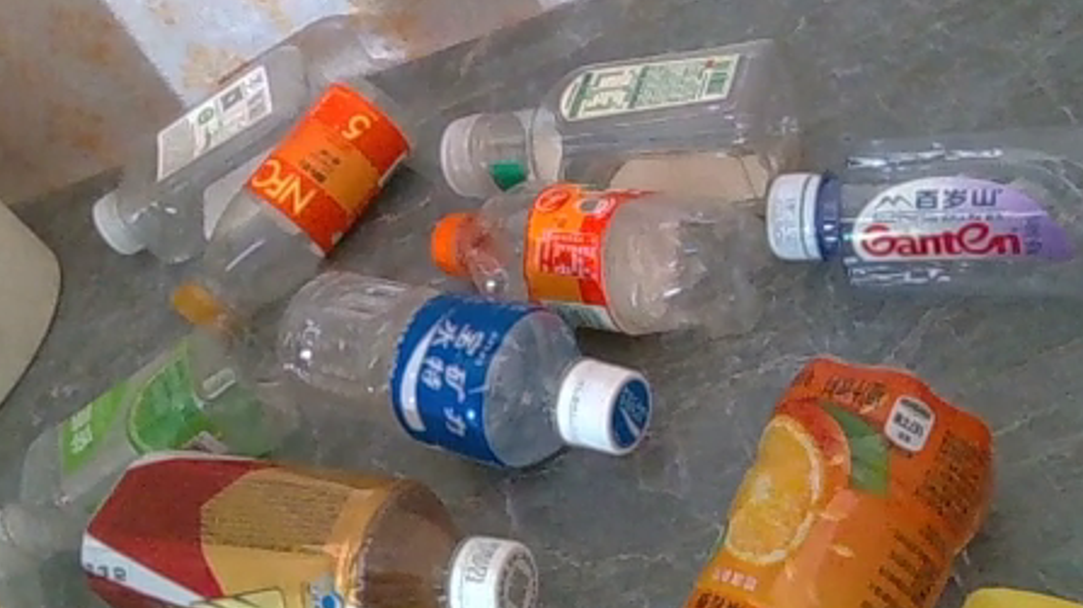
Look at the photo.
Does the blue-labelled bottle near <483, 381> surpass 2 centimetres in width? yes
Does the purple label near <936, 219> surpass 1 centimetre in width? yes
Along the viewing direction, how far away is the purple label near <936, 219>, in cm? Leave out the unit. 30.3
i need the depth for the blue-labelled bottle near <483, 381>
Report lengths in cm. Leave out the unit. 33.5
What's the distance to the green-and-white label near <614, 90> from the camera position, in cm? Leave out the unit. 40.3
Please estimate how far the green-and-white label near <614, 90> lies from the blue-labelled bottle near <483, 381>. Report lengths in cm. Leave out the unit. 14.6
